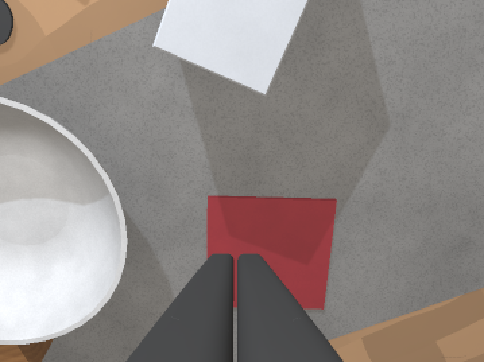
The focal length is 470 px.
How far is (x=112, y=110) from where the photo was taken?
268 mm

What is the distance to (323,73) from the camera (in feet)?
0.868

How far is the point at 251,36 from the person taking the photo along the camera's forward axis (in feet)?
0.610

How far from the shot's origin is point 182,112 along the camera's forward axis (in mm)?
270

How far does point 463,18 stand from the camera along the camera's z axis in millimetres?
257

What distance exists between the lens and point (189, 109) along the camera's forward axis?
269 mm

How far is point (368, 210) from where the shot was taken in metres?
0.294

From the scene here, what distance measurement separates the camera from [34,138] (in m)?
0.263

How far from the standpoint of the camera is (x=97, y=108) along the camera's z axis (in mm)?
268
